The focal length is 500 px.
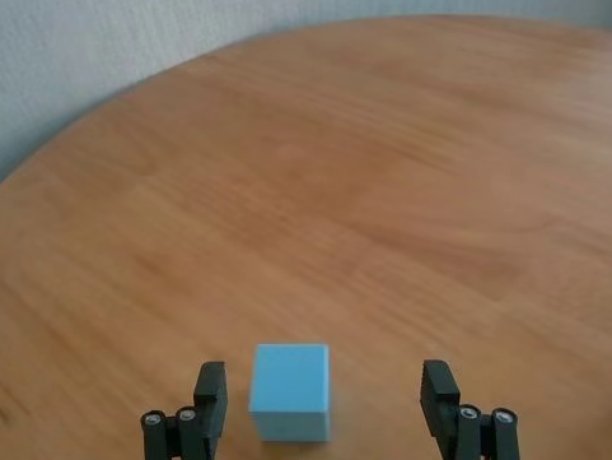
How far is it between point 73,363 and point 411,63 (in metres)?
0.341

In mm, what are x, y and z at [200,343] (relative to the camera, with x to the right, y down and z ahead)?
(-53, 57, 250)

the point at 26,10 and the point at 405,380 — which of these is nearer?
the point at 405,380

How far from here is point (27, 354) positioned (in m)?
0.253

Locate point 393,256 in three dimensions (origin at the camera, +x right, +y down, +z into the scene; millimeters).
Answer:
(49, 15, 279)

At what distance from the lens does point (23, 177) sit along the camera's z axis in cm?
36.2

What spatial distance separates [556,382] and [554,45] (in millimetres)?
313

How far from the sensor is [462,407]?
15.0 centimetres

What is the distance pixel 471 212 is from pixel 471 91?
0.132m

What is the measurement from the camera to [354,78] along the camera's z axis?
415 millimetres

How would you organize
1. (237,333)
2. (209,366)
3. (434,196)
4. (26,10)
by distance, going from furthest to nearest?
1. (26,10)
2. (434,196)
3. (237,333)
4. (209,366)

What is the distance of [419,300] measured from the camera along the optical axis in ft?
0.843

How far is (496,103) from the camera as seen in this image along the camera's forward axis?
1.216ft

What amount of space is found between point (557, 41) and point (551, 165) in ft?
0.548

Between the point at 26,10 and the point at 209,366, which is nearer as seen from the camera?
the point at 209,366

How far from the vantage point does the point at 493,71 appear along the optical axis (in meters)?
0.400

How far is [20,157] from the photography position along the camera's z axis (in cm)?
41.9

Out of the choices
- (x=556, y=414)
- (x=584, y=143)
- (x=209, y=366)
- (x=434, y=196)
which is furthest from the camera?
(x=584, y=143)

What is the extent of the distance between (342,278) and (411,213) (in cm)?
6.4

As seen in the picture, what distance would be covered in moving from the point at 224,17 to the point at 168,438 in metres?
0.414

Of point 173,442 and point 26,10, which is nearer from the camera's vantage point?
point 173,442

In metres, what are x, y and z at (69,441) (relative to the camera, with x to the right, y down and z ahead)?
(-0.107, 0.095, 0.219)

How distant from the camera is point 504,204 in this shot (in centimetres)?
29.9
